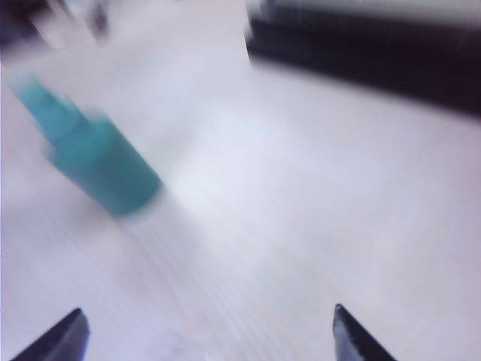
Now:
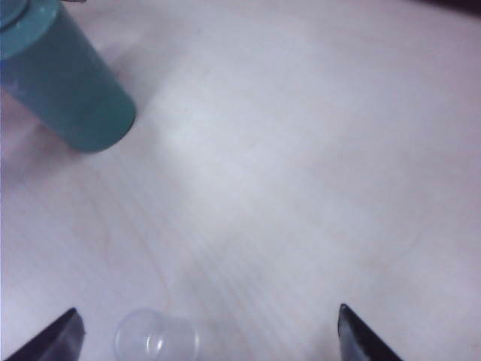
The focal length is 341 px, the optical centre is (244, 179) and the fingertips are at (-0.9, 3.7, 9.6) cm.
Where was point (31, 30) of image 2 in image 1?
[95, 147]
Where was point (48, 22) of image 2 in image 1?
[107, 140]
